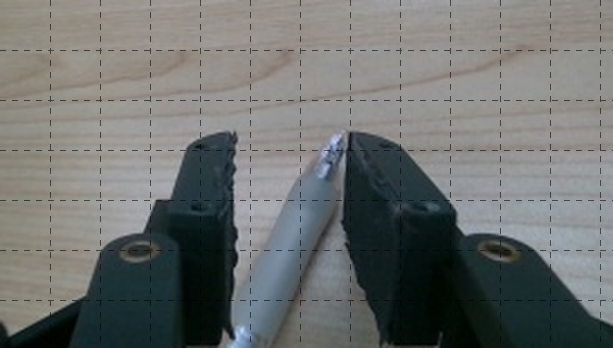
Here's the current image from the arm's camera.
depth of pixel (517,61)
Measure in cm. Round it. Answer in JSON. {"result_cm": 14}
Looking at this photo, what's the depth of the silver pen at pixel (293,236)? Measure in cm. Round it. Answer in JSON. {"result_cm": 12}
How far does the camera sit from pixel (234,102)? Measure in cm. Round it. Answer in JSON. {"result_cm": 14}
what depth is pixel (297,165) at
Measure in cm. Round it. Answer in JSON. {"result_cm": 13}
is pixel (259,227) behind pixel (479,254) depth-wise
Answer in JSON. {"result": true}
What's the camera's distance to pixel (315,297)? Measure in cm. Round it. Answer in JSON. {"result_cm": 12}
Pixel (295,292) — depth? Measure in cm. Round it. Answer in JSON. {"result_cm": 12}
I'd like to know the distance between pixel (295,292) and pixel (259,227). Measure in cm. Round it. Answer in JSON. {"result_cm": 2}
